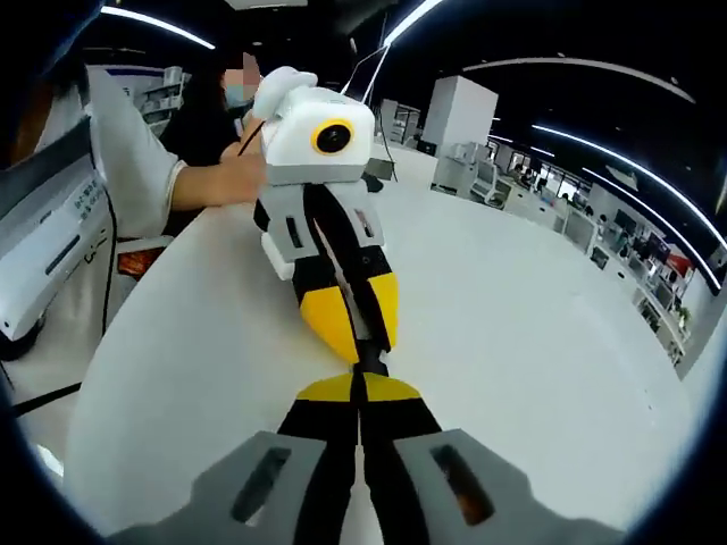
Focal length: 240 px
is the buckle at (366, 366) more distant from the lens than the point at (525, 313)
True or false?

False.

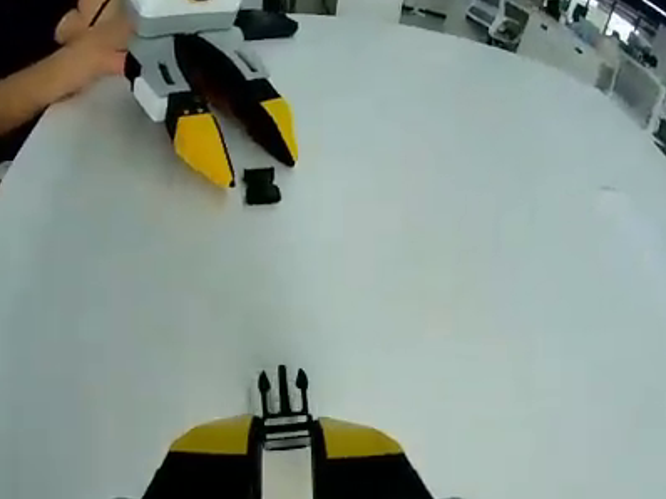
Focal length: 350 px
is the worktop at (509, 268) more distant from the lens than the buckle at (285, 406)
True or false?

True.

